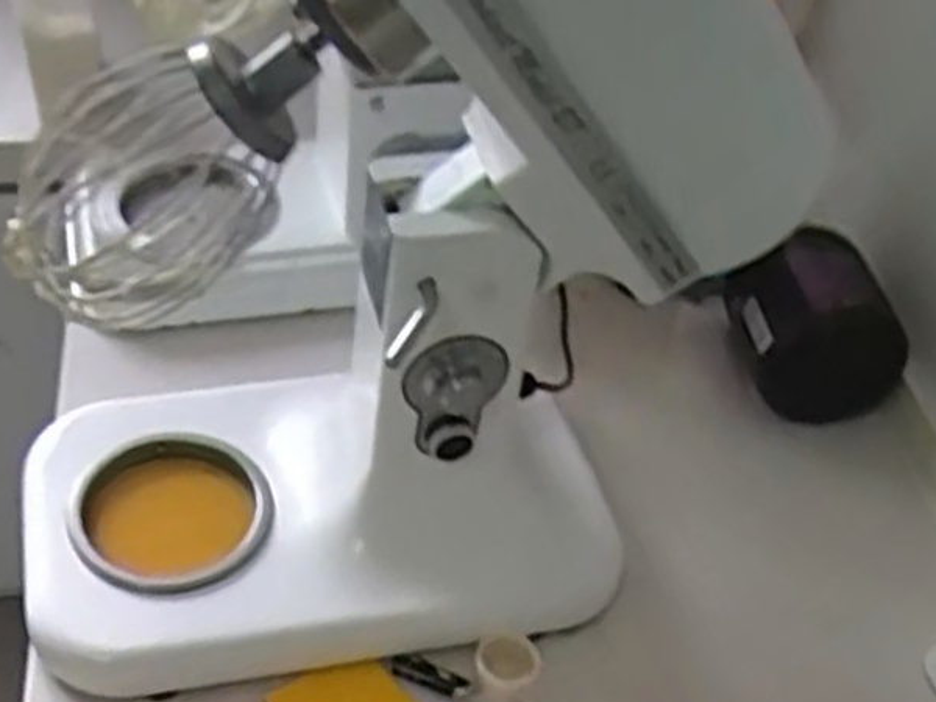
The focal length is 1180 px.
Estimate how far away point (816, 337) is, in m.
0.850
